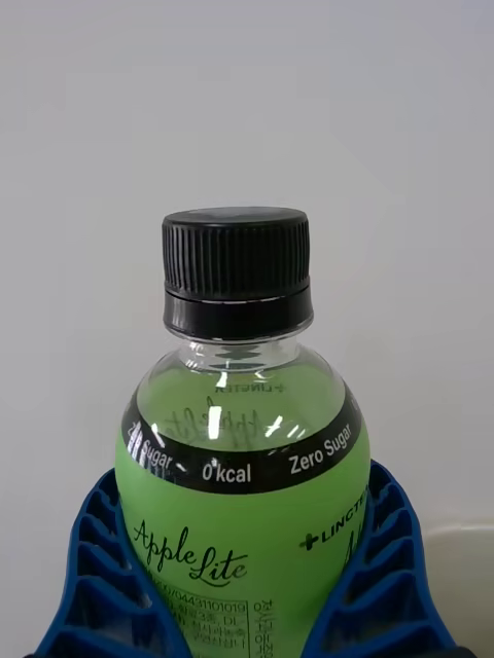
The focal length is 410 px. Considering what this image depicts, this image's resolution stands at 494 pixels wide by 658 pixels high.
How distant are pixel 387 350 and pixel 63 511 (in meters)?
0.338

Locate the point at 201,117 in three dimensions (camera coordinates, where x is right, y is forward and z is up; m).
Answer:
(-0.033, 0.294, 0.156)

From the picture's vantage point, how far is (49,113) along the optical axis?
0.305m

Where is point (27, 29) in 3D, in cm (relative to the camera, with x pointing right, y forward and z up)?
(-16.3, 29.9, 22.4)

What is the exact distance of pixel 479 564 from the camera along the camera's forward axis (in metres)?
0.284

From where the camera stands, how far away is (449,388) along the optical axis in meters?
0.285

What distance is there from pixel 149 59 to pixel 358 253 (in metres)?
0.209

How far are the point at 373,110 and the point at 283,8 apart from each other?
0.095m

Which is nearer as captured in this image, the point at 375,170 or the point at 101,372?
the point at 375,170

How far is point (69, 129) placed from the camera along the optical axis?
0.305 metres

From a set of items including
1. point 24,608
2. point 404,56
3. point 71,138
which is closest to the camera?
point 404,56

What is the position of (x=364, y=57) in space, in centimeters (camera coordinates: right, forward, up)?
(8.3, 27.7, 18.9)

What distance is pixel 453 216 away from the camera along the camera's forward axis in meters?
0.277

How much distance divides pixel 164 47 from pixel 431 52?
18.7cm

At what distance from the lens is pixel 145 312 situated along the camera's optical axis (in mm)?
314

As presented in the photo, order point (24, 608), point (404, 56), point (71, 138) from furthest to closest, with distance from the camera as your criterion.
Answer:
point (24, 608), point (71, 138), point (404, 56)

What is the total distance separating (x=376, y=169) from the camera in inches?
11.15

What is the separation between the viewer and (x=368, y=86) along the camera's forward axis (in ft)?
0.915

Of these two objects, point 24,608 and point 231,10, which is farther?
point 24,608

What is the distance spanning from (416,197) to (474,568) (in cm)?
26.6

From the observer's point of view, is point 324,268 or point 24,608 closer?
point 324,268

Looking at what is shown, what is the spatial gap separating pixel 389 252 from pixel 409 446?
14.2 cm

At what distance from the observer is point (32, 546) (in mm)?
415
